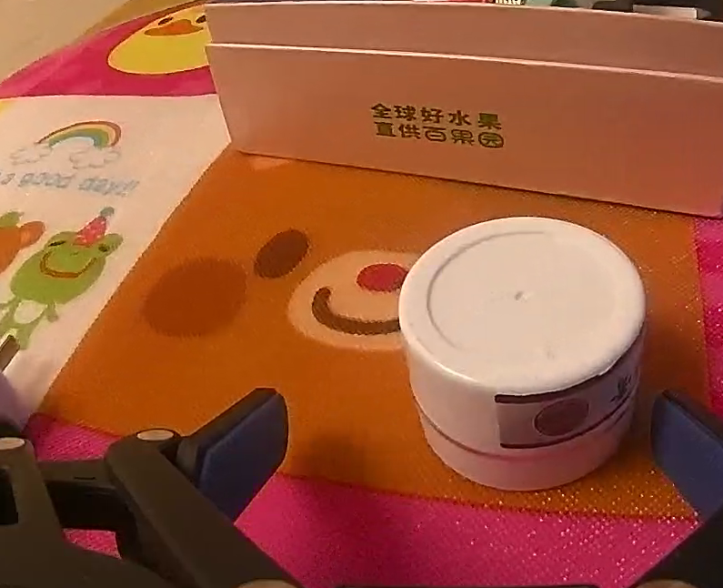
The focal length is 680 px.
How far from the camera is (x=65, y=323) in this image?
22.9 cm

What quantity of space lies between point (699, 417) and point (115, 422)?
157 millimetres

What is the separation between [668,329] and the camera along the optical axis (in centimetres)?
17.5

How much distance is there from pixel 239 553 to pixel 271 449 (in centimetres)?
5.8

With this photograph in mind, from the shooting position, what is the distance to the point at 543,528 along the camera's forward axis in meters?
0.143

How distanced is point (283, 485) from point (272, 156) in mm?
157

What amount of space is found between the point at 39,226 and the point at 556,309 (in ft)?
0.778

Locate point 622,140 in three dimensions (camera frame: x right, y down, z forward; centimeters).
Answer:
(8.2, -4.8, 19.9)

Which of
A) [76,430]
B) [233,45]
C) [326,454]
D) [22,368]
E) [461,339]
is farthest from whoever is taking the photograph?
[233,45]

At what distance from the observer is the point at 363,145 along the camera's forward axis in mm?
253

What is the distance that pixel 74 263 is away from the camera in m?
0.256

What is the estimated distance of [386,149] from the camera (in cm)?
24.8

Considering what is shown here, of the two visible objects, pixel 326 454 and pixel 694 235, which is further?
pixel 694 235

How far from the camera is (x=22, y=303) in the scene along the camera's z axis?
0.797 ft

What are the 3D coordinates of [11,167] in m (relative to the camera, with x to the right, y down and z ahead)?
(-0.190, -0.062, 0.326)

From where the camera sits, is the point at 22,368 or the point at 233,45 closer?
the point at 22,368

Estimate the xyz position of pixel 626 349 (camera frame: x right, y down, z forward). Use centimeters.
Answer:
(5.2, 1.2, 12.8)

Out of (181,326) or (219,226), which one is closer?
(181,326)

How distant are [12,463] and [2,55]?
90.6cm

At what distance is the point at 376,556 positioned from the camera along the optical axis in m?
0.147

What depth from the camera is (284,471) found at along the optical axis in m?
0.170

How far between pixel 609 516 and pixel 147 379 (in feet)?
0.451

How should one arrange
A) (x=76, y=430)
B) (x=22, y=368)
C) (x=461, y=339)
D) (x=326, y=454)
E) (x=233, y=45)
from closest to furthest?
(x=461, y=339), (x=326, y=454), (x=76, y=430), (x=22, y=368), (x=233, y=45)
